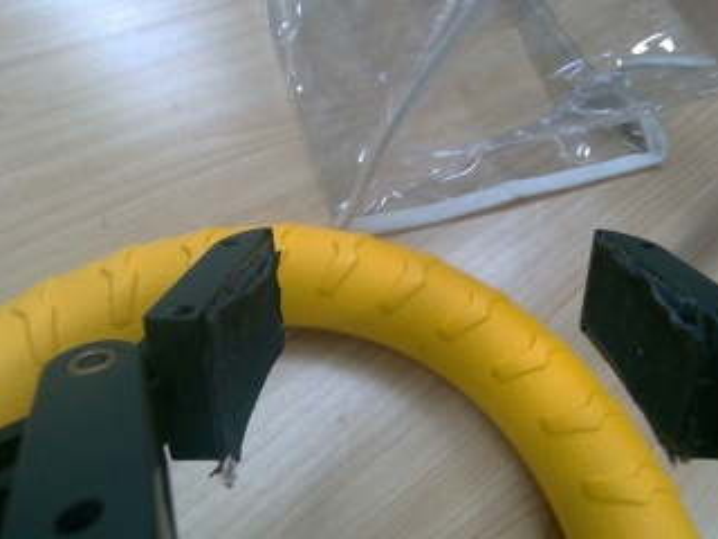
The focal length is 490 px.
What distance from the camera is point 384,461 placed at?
0.185 m

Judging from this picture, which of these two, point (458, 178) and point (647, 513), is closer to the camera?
point (647, 513)

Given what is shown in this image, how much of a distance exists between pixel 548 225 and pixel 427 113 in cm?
9.7

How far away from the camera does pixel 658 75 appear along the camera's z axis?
1.044ft

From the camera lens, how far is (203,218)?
23.4 cm

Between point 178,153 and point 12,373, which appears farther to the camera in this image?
point 178,153

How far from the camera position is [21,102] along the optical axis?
263mm

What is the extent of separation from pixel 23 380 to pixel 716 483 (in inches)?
10.29

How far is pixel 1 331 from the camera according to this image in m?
0.167

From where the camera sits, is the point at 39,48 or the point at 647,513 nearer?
the point at 647,513

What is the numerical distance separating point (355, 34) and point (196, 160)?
0.137m

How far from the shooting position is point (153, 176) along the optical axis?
245 mm

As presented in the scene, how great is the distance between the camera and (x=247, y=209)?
0.783 feet

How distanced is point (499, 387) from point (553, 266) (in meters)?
0.089

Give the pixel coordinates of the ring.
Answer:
(465, 326)

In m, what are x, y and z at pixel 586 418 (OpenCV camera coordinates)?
(0.077, 0.050, 0.157)

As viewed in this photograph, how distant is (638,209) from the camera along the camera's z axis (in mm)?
259

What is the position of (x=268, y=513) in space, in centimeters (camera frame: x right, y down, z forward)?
(-3.2, 8.6, 17.4)
